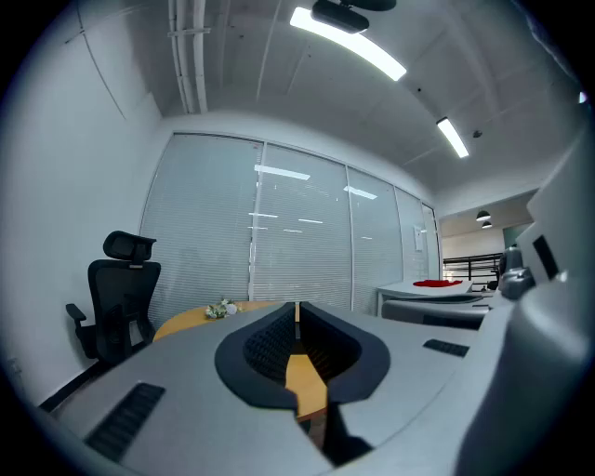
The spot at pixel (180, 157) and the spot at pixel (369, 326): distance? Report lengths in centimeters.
170.5 cm
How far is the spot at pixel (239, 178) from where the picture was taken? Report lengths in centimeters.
119.9 cm
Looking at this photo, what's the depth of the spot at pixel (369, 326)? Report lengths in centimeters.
6.3 cm
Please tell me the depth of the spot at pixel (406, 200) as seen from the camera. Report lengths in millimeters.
2212 mm
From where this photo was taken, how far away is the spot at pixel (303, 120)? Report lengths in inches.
63.5 in
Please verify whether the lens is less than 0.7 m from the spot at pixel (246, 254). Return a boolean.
false
